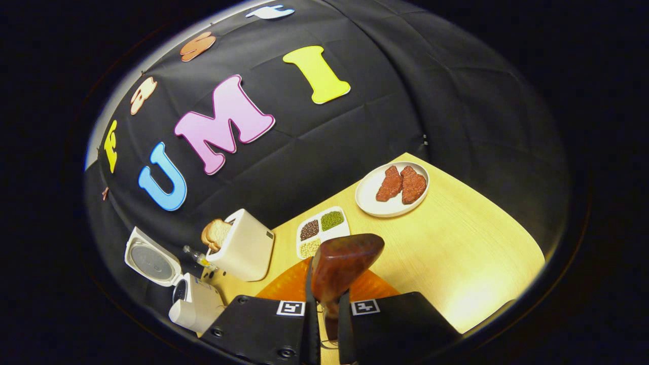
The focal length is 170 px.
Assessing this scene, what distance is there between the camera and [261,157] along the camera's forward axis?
1.832 feet

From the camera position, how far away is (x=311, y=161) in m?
0.60

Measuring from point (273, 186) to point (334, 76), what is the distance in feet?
1.79

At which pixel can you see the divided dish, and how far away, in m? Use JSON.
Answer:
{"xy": [322, 231], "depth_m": 0.406}

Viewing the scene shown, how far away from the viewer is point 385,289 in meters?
0.08

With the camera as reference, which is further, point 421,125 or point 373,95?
point 421,125

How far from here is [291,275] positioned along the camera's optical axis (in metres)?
0.10

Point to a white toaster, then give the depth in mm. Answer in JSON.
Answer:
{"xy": [243, 248], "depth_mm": 374}

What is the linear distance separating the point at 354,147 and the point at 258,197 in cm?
44.5

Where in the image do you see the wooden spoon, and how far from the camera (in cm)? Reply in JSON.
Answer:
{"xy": [342, 266], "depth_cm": 6.9}

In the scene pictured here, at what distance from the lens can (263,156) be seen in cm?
55.8

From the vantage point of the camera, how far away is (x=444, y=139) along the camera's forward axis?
0.54 meters

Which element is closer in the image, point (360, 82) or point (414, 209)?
point (414, 209)

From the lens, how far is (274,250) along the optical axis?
467mm

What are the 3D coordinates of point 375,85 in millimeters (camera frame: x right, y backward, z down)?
(206, -520, -464)

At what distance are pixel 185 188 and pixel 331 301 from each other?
775mm

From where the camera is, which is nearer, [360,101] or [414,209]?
[414,209]

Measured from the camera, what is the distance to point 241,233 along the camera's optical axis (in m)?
0.40

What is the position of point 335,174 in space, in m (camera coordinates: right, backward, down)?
(0.043, -0.640, -0.053)

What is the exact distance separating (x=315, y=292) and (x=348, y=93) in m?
0.66
